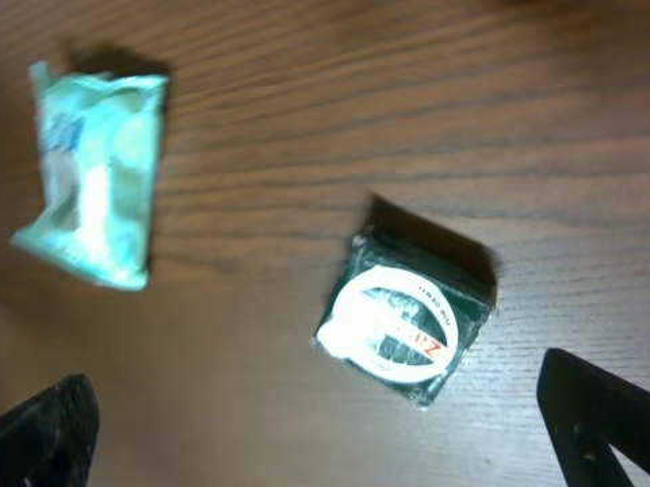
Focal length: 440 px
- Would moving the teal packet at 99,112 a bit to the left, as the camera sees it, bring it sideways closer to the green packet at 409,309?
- no
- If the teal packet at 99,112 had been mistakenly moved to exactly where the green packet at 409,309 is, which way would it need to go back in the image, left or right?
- left
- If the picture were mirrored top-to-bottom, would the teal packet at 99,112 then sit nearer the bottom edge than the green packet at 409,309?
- yes
